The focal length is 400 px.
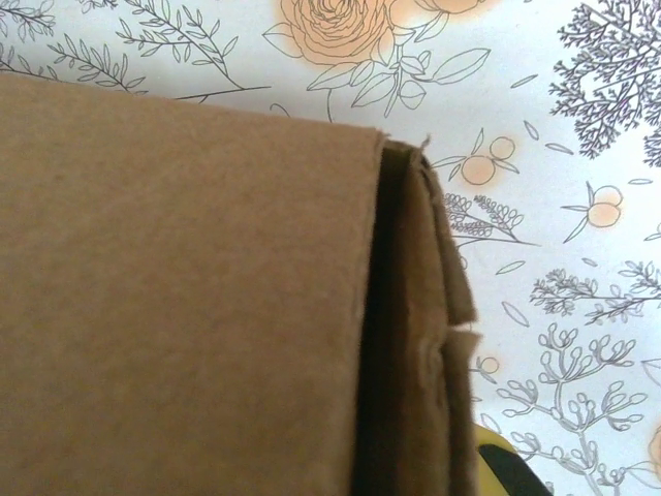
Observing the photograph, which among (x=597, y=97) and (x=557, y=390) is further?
(x=557, y=390)

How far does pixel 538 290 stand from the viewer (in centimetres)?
15.2

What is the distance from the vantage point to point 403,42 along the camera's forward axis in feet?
0.461

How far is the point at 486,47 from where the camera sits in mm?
138

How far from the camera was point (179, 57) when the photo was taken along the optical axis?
149 mm

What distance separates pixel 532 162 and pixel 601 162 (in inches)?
0.94

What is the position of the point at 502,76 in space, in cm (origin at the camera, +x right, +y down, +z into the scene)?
(5.9, -5.9, 14.0)

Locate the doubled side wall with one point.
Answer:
(413, 341)

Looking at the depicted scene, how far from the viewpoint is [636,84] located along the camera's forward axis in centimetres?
13.6

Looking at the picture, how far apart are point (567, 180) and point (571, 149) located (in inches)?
0.43

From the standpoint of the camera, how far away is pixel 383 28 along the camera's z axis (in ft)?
0.461

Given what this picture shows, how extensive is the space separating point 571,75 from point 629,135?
0.096 feet

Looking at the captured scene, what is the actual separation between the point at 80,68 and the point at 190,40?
0.046m

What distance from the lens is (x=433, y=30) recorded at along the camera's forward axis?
13.9 centimetres

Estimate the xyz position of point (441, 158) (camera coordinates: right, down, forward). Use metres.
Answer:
(0.039, -0.032, 0.147)

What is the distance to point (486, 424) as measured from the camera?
0.163 metres
